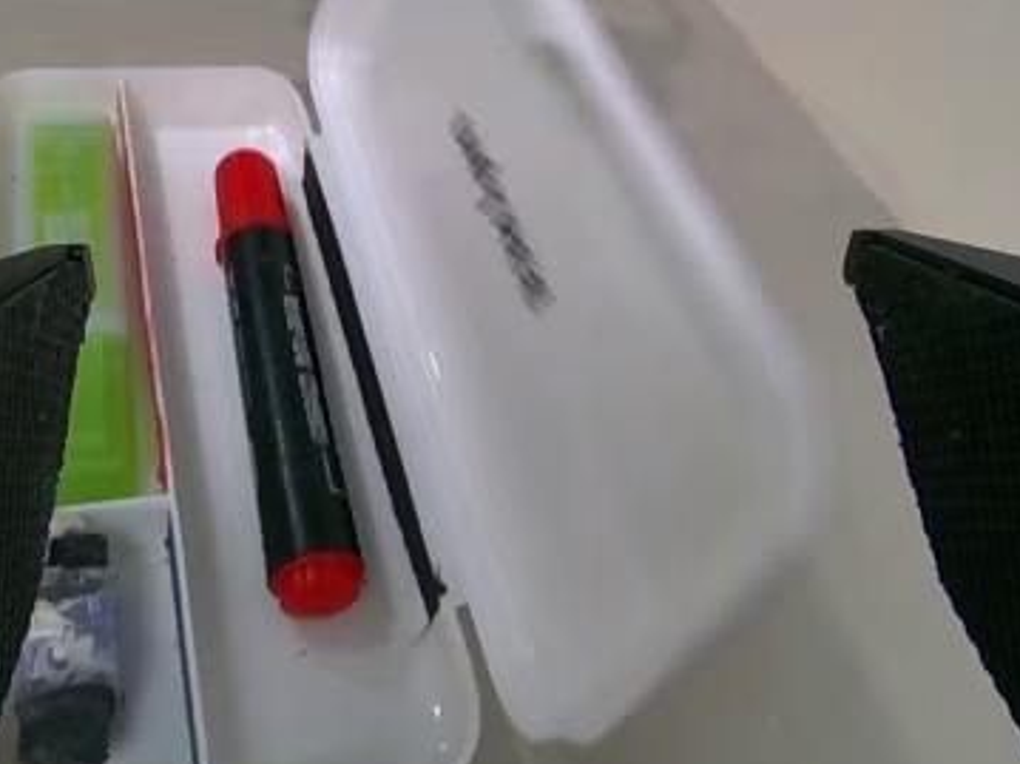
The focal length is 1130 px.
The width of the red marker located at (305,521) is 0.016 m.
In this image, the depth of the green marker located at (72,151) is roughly 0.285 m.
